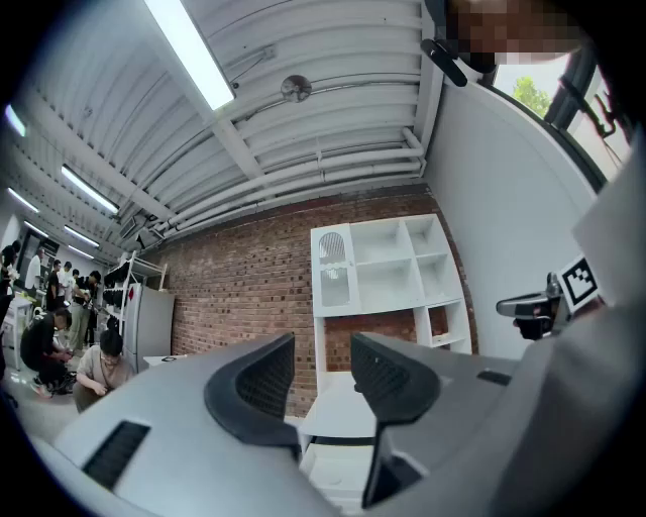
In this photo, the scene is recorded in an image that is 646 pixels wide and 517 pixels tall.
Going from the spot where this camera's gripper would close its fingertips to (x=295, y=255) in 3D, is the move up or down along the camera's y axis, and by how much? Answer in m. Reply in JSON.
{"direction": "up", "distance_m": 0.075}

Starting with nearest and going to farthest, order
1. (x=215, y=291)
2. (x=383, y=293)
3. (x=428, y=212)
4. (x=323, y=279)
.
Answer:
(x=323, y=279) → (x=383, y=293) → (x=428, y=212) → (x=215, y=291)

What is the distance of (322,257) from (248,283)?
946mm

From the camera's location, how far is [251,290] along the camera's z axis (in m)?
1.487

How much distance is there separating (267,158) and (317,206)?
2.824 feet

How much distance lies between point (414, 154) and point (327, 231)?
1130mm

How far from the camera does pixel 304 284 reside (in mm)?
1385

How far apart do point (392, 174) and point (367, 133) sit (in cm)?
53.6

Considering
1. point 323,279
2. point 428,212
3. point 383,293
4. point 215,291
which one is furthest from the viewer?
point 215,291

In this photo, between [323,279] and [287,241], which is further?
[287,241]

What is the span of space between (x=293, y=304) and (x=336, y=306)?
0.551 metres

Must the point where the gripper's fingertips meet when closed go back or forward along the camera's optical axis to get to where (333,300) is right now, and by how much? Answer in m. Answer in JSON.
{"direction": "forward", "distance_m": 0.848}

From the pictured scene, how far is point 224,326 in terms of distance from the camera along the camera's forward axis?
140.9cm

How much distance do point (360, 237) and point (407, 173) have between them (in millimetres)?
967

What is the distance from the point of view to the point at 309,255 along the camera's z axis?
1.483 metres

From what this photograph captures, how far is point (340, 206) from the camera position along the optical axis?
5.354ft

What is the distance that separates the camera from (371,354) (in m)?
0.075

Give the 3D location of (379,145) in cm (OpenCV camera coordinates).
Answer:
(66.1, -131.7, 148.7)

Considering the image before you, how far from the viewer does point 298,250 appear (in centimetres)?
153.2

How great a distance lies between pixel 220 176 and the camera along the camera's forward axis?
167.8 cm

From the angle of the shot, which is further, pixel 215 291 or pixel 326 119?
pixel 215 291

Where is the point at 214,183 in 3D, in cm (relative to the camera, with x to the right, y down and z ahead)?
(-152.5, -106.0, 176.0)

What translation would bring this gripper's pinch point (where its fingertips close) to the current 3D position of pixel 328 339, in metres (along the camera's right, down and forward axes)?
(0.042, 0.621, 1.056)

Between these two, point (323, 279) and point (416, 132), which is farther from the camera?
point (416, 132)

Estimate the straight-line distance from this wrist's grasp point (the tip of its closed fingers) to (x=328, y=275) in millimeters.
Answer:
918

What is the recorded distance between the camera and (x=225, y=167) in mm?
1569

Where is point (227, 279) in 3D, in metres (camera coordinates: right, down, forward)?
(-1.116, 0.249, 1.616)
